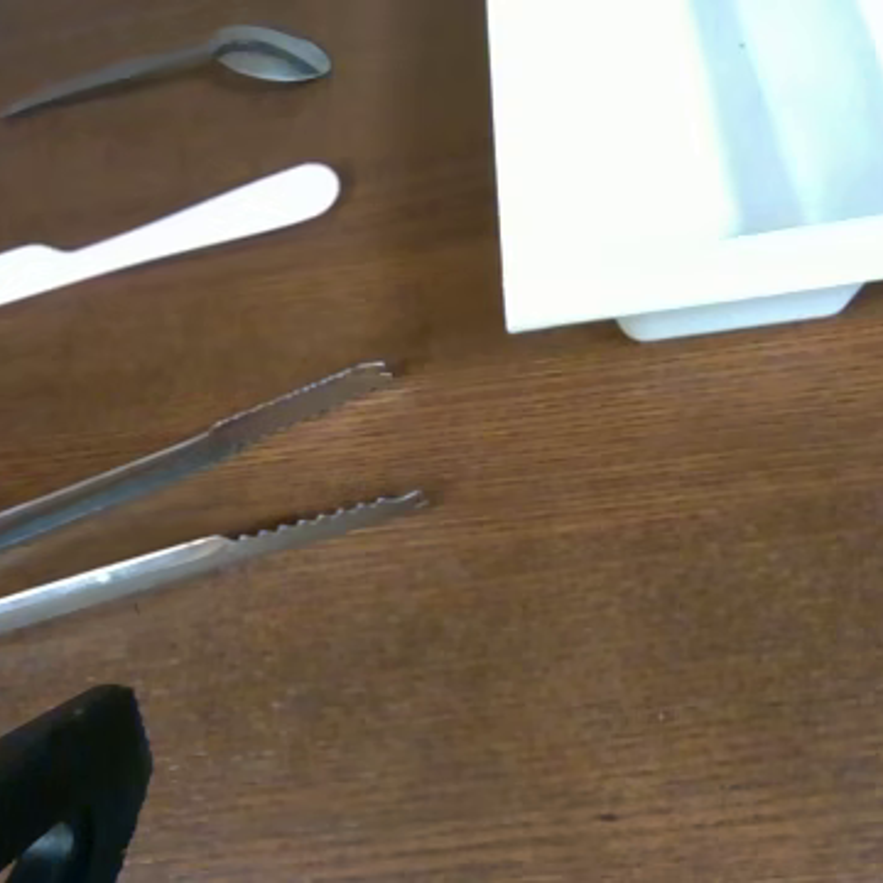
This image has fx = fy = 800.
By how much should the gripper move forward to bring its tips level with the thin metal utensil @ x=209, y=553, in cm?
9.9 cm.
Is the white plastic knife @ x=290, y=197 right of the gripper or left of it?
Should be left.
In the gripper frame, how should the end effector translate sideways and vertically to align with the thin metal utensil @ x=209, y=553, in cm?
You'd move 8.0 cm to the left and 4.2 cm down.
